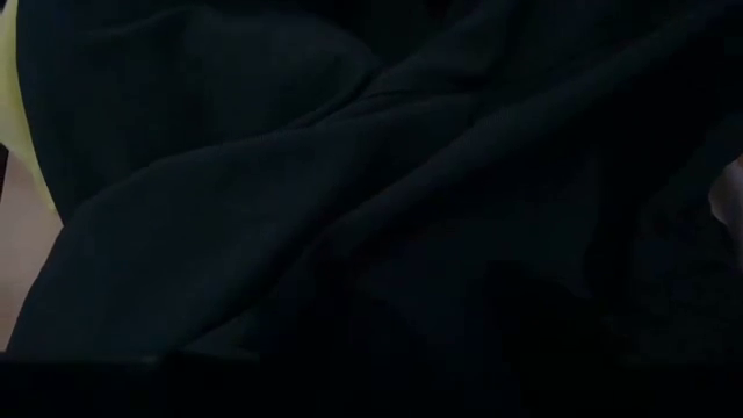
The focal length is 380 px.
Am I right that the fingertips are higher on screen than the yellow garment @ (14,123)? No.
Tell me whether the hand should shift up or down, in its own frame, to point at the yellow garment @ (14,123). It's up.
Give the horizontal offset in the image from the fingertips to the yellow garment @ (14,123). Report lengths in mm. Best guess: 205 millimetres left.
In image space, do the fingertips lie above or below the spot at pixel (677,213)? In the camera image, the fingertips are below the spot at pixel (677,213).
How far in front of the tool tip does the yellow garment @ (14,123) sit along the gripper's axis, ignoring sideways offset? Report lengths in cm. 10.9 centimetres in the pointing direction.
